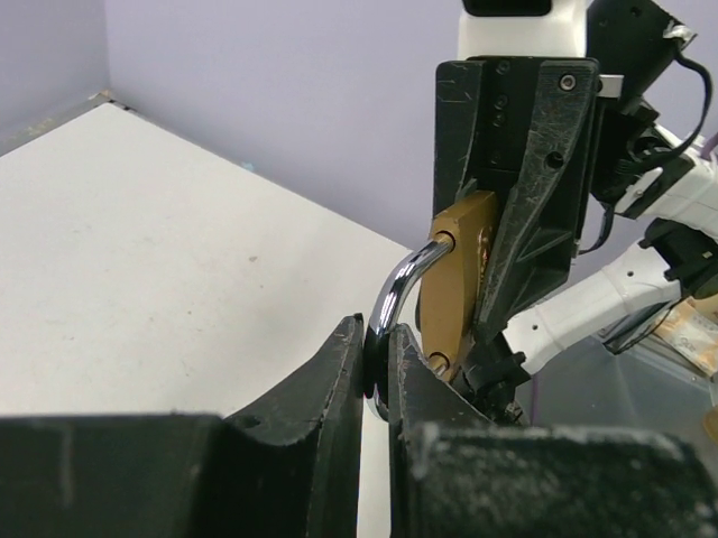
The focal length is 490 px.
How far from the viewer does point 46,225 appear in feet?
2.206

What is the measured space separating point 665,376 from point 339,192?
686mm

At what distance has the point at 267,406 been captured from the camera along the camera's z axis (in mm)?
83

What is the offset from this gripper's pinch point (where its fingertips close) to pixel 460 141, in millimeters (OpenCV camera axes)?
(39, -76, 65)

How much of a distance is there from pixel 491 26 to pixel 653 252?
39.6 centimetres

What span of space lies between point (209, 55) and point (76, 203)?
31.8 centimetres

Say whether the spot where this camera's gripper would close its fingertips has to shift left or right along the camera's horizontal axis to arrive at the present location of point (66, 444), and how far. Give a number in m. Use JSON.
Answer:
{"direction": "left", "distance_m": 0.026}

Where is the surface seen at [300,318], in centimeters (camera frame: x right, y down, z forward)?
(-8.1, 7.0, 69.0)

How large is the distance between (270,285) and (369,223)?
0.274m

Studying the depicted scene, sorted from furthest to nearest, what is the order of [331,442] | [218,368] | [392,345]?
[218,368] → [392,345] → [331,442]

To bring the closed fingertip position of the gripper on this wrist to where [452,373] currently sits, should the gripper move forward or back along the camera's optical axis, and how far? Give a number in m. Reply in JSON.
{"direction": "forward", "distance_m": 0.044}

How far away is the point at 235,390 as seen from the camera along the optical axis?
23.32 inches

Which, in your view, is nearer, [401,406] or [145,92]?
[401,406]

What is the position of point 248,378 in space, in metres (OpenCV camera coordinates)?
(-0.135, 0.135, 0.609)

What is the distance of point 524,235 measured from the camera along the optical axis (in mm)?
189

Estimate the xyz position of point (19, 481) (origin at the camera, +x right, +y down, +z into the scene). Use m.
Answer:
(-0.022, 0.014, 0.032)

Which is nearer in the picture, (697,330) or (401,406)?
(401,406)

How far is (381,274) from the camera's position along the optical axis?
79.9cm

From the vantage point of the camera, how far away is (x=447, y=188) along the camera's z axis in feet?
0.703

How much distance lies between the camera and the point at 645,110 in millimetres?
283

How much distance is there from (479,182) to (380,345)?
0.422ft

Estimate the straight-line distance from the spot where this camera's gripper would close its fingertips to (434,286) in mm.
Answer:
41

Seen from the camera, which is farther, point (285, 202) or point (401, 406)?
point (285, 202)

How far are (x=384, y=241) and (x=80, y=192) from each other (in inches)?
18.42

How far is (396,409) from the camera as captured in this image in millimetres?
82

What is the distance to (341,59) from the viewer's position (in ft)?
2.455

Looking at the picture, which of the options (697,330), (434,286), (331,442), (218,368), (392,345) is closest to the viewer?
(331,442)
